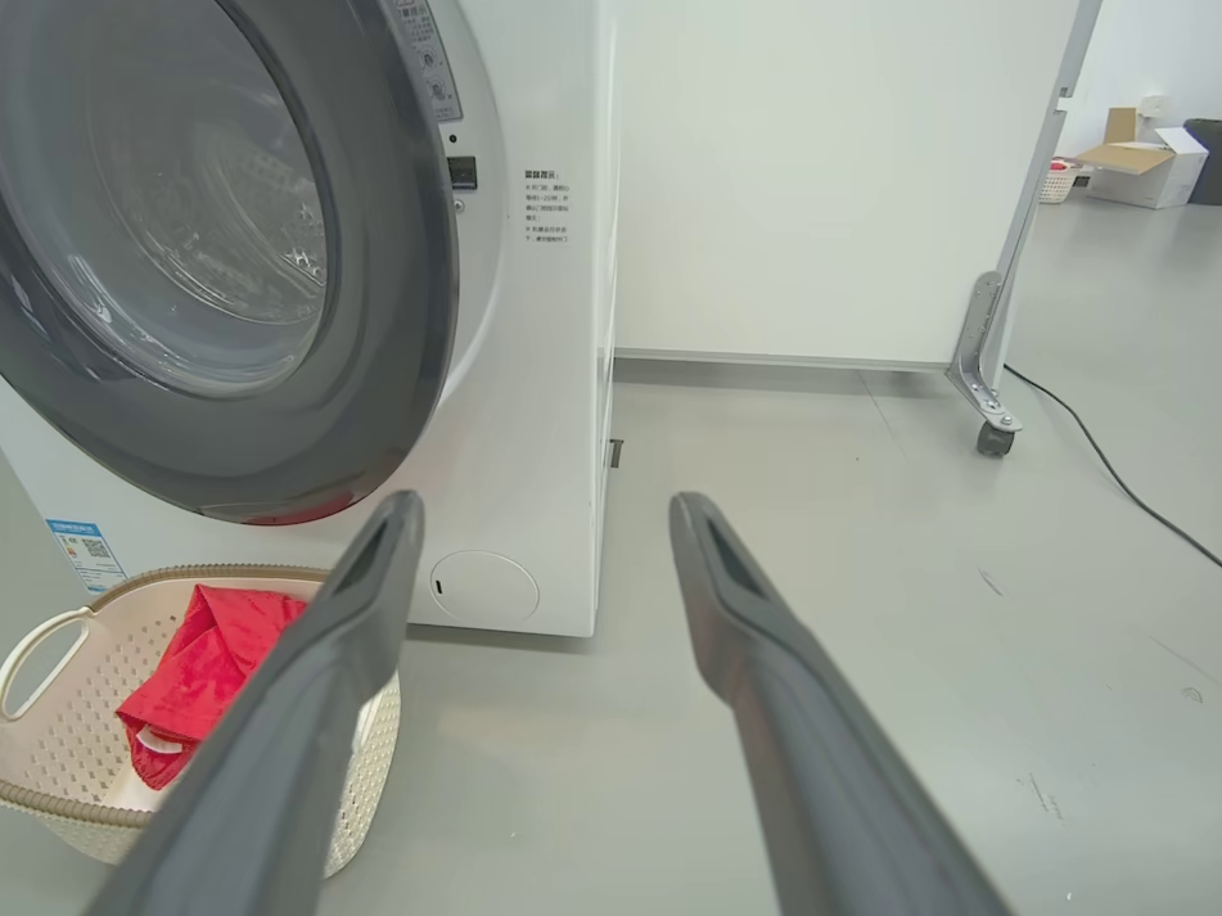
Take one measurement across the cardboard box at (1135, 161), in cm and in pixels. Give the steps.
True span ~ 33.5 cm
Edges: (1097, 146), (1194, 185)
Apparent span = sqrt((1194 - 1097)**2 + (185 - 146)**2) = 105 px
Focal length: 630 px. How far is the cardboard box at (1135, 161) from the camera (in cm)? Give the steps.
Distance = focal length * true span / apparent span = 630 * 33.5 / 105 = 201.0 cm
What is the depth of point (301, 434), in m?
0.418
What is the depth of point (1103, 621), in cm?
61.3
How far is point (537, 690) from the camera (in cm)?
57.1
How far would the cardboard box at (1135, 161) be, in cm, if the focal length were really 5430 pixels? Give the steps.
Distance = focal length * true span / apparent span = 5430 * 33.5 / 105 = 1732.4 cm
